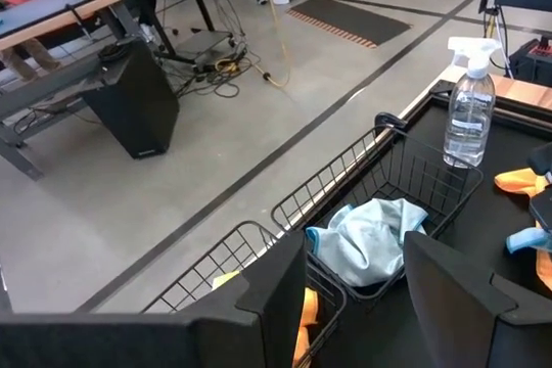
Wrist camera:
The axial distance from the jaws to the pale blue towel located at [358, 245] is 14.7 in.
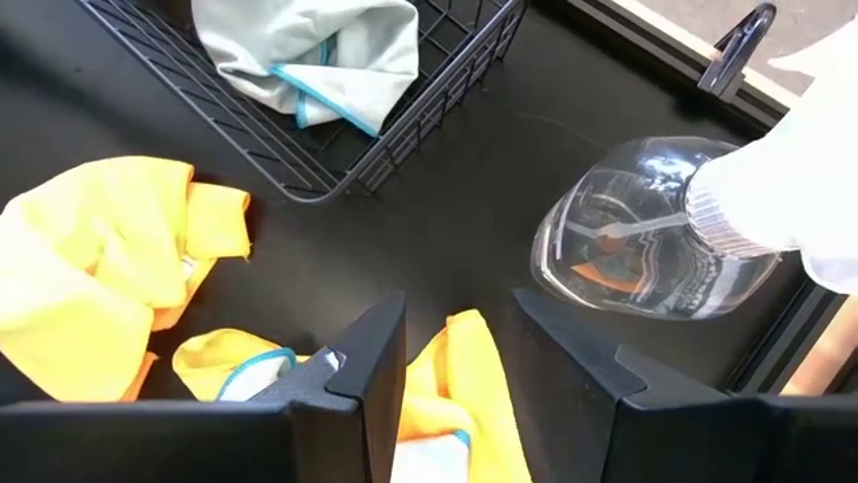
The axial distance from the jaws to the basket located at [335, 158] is 10.4 in.
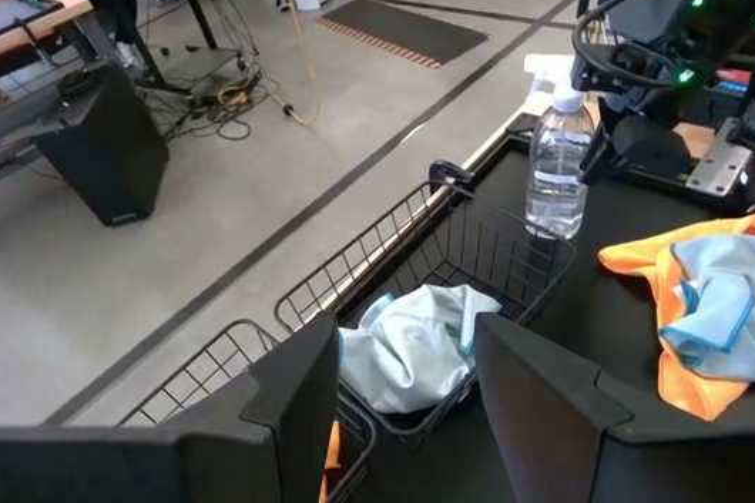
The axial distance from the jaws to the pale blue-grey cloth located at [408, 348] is 14.0 in.
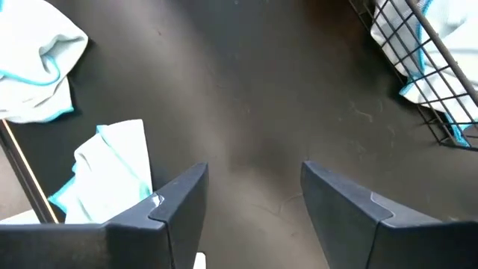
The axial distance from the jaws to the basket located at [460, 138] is 7.1 in.
